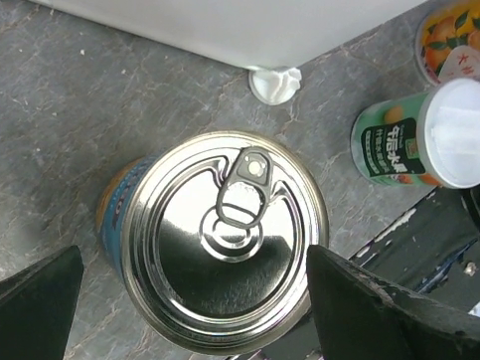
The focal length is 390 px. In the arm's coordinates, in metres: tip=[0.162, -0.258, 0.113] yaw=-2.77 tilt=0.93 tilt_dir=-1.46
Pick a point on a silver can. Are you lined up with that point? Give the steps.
Silver can: pixel (208, 225)
Spot straight below the gripper: (191, 254)
Offset right in the image ≈ 0.005 m
Offset up in the image ≈ 0.011 m
Image right, in the arm's axes = (cos(yaw), sin(yaw)) = (cos(-2.77), sin(-2.77)) = (-0.932, -0.363)
Image up, in the arm's axes = (-sin(yaw), cos(yaw)) = (0.363, -0.932)
Move = offset right × image right + offset up × image up = 0.005 × (-0.932, -0.363) + 0.011 × (0.363, -0.932) = (-0.001, -0.012) m
New position = tip + move = (0.162, -0.258) + (-0.001, -0.012) = (0.161, -0.270) m
Length of the move = √((-0.001)² + (-0.012)²) = 0.012 m
Lined up (within 0.02 m)? 0.012 < 0.02, so yes
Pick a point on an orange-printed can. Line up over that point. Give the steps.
Orange-printed can: pixel (462, 41)
Spot straight below the gripper: (191, 254)
Offset right in the image ≈ 0.227 m
Offset up in the image ≈ 0.136 m
Image right, in the arm's axes = (cos(yaw), sin(yaw)) = (cos(-2.77), sin(-2.77)) = (-0.932, -0.363)
Image up, in the arm's axes = (-sin(yaw), cos(yaw)) = (0.363, -0.932)
Move = offset right × image right + offset up × image up = 0.227 × (-0.932, -0.363) + 0.136 × (0.363, -0.932) = (-0.162, -0.209) m
New position = tip + move = (0.162, -0.258) + (-0.162, -0.209) = (0.000, -0.467) m
Length of the move = √((-0.162)² + (-0.209)²) = 0.264 m
Lined up before moving (within 0.02 m)? 0.264 ≥ 0.02, so no
